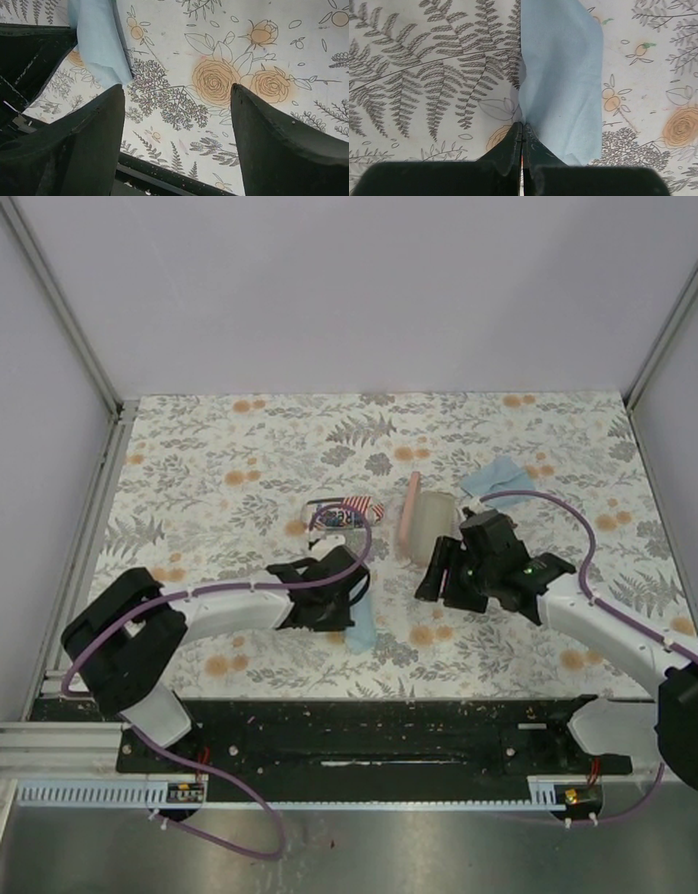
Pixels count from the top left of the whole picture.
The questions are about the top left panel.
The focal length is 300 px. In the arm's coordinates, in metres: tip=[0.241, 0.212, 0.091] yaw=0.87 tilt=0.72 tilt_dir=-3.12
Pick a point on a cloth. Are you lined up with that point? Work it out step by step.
Cloth: pixel (93, 13)
Spot straight below the gripper: (232, 47)
Gap right in the picture ~ -0.124 m
Gap up in the picture ~ 0.015 m
Picture right, in the arm's axes = (cos(yaw), sin(yaw)) = (cos(0.87), sin(0.87)) = (0.645, 0.764)
Picture up, in the arm's axes = (-sin(yaw), cos(yaw)) = (-0.764, 0.645)
Move = gap right * picture right + gap up * picture up = -0.124 * (0.645, 0.764) + 0.015 * (-0.764, 0.645) = (-0.091, -0.085) m
New position = tip + move = (0.241, 0.212) + (-0.091, -0.085) = (0.150, 0.127) m
Distance to move = sqrt((-0.091)**2 + (-0.085)**2) = 0.125 m
Lined up (within 0.02 m)? 0.125 >= 0.02, so no
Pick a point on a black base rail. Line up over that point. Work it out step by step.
Black base rail: pixel (176, 191)
Spot straight below the gripper: (232, 47)
Gap right in the picture ~ -0.056 m
Gap up in the picture ~ -0.170 m
Picture right, in the arm's axes = (cos(yaw), sin(yaw)) = (cos(0.87), sin(0.87)) = (0.645, 0.764)
Picture up, in the arm's axes = (-sin(yaw), cos(yaw)) = (-0.764, 0.645)
Move = gap right * picture right + gap up * picture up = -0.056 * (0.645, 0.764) + (-0.170) * (-0.764, 0.645) = (0.094, -0.152) m
New position = tip + move = (0.241, 0.212) + (0.094, -0.152) = (0.335, 0.060) m
Distance to move = sqrt(0.094**2 + (-0.152)**2) = 0.179 m
Already lined up (within 0.02 m)? 0.179 >= 0.02, so no
